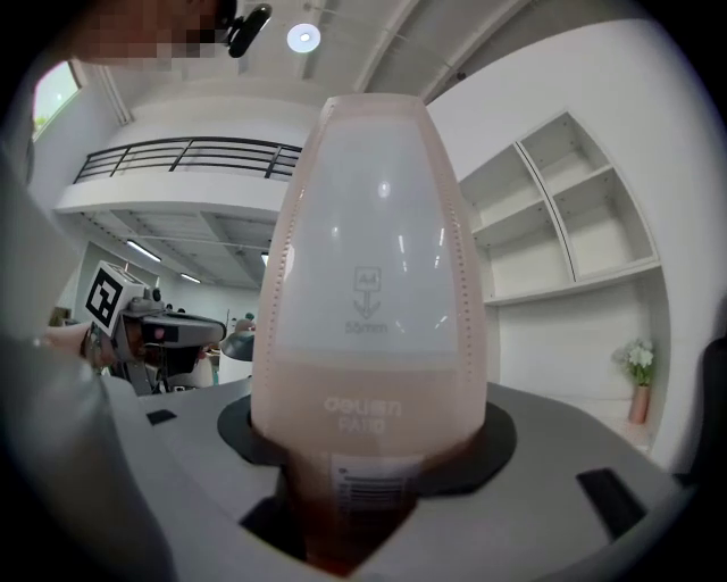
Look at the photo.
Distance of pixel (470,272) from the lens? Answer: approximately 2.7 in
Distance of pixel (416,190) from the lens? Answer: approximately 3.0 in
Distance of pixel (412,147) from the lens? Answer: approximately 3.3 in
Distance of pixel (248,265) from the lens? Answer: approximately 132.7 in
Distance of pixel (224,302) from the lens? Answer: approximately 136.0 in
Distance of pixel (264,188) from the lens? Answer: approximately 61.6 in
